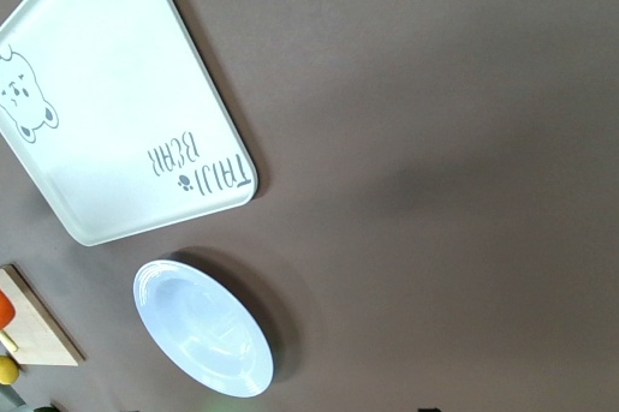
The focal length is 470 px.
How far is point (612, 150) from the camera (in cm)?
28.9
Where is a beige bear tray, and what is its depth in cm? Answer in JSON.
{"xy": [94, 83], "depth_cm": 48.8}
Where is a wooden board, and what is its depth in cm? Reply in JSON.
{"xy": [40, 338], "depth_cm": 96.7}
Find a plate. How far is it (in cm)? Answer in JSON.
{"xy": [195, 320], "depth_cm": 62.8}
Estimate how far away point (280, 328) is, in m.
0.560
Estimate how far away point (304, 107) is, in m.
0.384
